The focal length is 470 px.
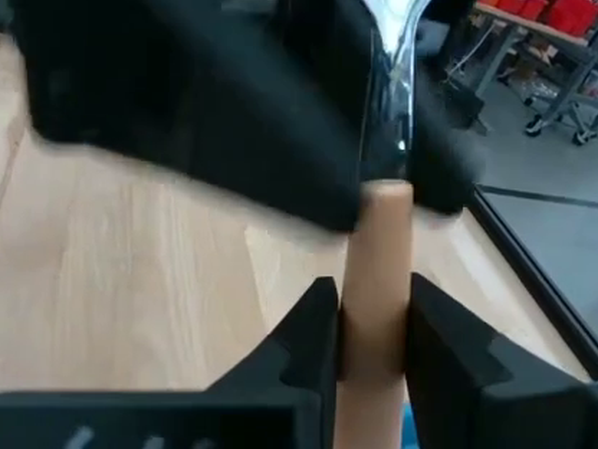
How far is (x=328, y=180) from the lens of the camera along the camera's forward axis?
77 mm

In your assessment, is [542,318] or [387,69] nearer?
[387,69]

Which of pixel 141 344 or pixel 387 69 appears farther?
pixel 141 344

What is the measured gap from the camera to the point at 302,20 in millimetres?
96

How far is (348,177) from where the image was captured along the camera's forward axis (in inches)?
3.04

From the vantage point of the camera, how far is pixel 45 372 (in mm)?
276

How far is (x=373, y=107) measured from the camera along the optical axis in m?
0.088

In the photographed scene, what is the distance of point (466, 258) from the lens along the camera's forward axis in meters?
0.494

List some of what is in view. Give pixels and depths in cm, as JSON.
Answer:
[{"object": "orange-handled fork", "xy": [380, 264], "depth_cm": 8.6}, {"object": "silvery tines", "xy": [397, 12], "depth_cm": 9.0}]

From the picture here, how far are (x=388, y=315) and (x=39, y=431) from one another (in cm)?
6.3

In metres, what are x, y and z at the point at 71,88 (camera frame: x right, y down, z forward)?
(-0.044, -0.026, 0.092)

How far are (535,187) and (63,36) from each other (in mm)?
2874

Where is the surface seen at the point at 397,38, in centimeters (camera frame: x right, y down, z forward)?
(1.9, -3.6, 8.9)

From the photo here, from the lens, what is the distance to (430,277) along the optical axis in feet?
1.481

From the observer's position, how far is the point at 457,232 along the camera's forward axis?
52.5 cm

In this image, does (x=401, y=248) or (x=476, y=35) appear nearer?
(x=401, y=248)

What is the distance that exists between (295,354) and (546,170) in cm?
319.6

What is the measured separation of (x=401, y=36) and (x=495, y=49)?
3147mm
